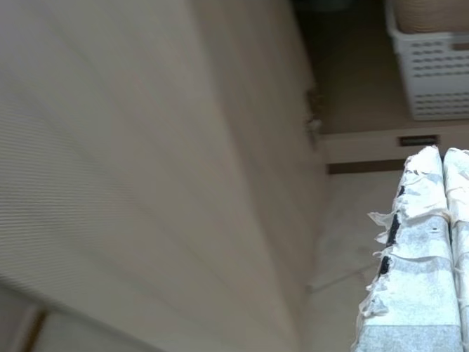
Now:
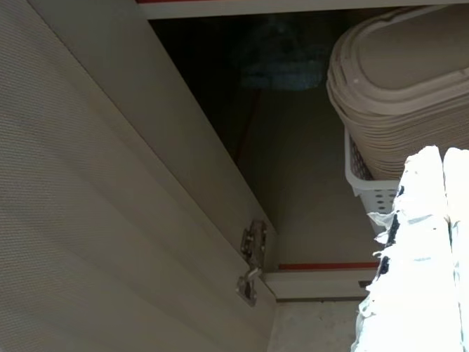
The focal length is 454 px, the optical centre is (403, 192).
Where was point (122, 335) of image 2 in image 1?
[247, 100]
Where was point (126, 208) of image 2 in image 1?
[248, 9]
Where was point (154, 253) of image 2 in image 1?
[262, 56]
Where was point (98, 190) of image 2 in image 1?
out of view
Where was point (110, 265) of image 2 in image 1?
[242, 43]
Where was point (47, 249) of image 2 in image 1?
[215, 4]
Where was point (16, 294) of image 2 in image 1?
[204, 22]
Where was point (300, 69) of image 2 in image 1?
out of view
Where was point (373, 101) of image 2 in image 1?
out of view
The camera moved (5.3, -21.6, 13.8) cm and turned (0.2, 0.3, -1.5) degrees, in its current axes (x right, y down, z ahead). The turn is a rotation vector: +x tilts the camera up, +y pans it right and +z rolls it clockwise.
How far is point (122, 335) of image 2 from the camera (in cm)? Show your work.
Same point in image 1: (247, 100)
Lens distortion: small
With the camera's turn undone = (247, 100) rotated by (-0.2, -0.3, 1.5) degrees = (247, 97)
Disparity in y = 97 - 335 = -238 px
Pixels from centre = 97 - 192 = -95 px
Depth = (focal length * move down - pixels from centre * move ahead) / disparity = (454 * (-21.6) - (-95) * 13.8) / (-238) = (-9806.4 - (-1311)) / (-238) = -8495.4 / (-238) = 35.7 cm
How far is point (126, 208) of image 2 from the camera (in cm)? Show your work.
Same point in image 1: (248, 9)
Lens distortion: small
With the camera's turn undone = (248, 9) rotated by (-0.2, -0.3, 1.5) degrees = (250, 6)
Disparity in y = 6 - 208 = -202 px
Pixels from centre = 6 - 192 = -186 px
Depth = (focal length * move down - pixels from centre * move ahead) / disparity = (454 * (-21.6) - (-186) * 13.8) / (-202) = (-9806.4 - (-2566.8)) / (-202) = -7239.6 / (-202) = 35.8 cm
